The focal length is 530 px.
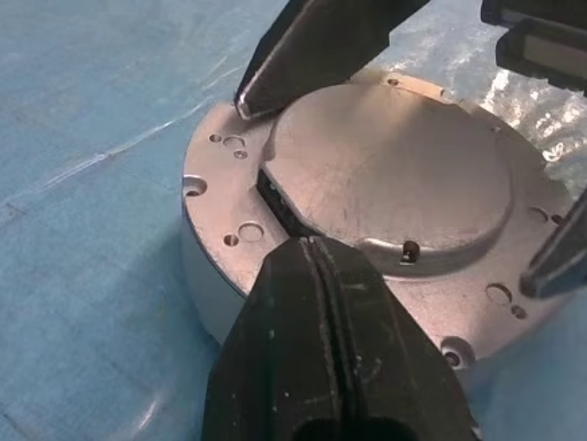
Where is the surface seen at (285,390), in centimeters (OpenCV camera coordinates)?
(-0.1, 2.0, 6.1)

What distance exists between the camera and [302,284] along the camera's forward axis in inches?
3.14

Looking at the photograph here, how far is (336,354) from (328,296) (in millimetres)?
11

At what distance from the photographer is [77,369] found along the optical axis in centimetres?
12.3

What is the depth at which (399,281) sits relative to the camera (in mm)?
109

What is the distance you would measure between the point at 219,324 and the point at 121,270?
0.140 feet

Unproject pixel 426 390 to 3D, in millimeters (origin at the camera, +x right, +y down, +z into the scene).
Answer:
(15, 20, 63)

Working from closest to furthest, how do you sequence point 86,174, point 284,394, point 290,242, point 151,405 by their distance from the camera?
point 284,394, point 290,242, point 151,405, point 86,174

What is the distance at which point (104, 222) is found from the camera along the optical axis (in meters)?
0.16

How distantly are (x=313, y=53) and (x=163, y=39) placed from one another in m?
0.13

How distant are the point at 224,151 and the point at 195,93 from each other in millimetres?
103

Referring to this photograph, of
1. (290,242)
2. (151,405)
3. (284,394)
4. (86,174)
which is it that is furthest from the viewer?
(86,174)

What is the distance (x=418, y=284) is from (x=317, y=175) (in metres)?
0.03

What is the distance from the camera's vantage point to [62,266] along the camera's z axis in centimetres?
14.4

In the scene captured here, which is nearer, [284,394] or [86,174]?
[284,394]

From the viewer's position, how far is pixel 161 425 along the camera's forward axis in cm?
11.7

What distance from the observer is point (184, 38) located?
25.2cm

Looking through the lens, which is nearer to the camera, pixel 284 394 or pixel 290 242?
pixel 284 394

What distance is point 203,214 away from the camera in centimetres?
11.3

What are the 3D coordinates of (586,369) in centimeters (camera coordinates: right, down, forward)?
(8.0, 4.1, 15.1)

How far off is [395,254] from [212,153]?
0.05 m

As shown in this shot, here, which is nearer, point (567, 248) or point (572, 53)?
point (567, 248)

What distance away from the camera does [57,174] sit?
0.558ft
